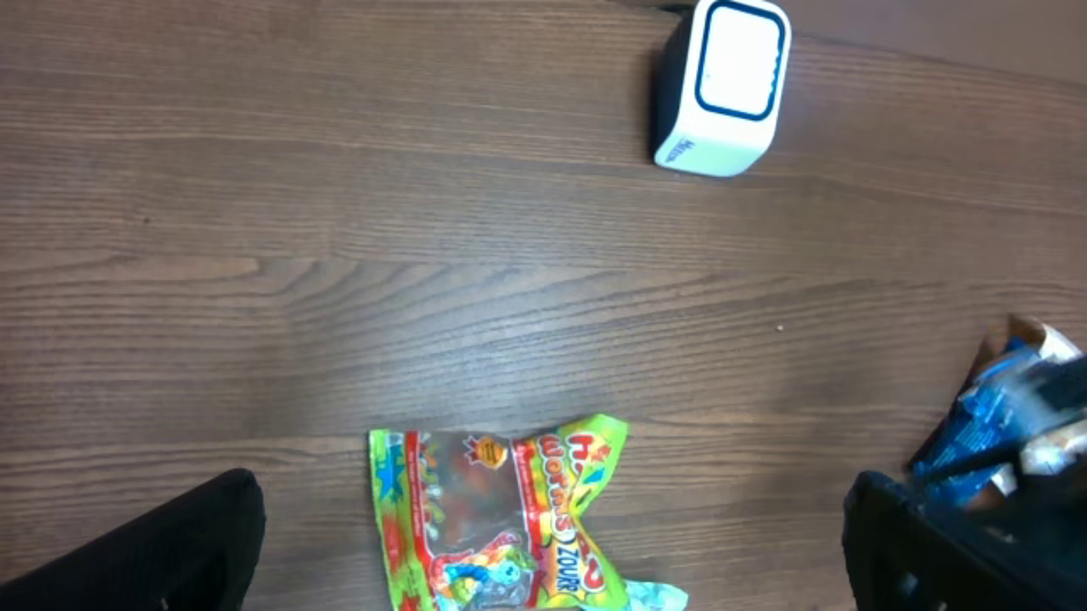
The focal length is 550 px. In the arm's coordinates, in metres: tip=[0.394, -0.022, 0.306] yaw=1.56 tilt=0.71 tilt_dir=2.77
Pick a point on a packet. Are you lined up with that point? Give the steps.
Packet: at (484, 498)
Where the gripper would land if lowered straight down: (416, 438)
Offset right in the image ≈ 0.044 m
Offset up in the image ≈ -0.037 m
Image right, in the arm's axes = (cos(yaw), sin(yaw)) = (cos(1.56), sin(1.56)) = (0.011, 1.000)
Image up, in the arm's axes = (-sin(yaw), cos(yaw)) = (-1.000, 0.011)
Move = offset right × image right + offset up × image up = 0.044 × (0.011, 1.000) + (-0.037) × (-1.000, 0.011) = (0.037, 0.044) m
Target = tip + move = (0.394, -0.022) + (0.037, 0.044) = (0.431, 0.022) m
Distance to move = √(0.037² + 0.044²) = 0.057 m
Lined up (within 0.02 m)? 0.057 ≥ 0.02, so no
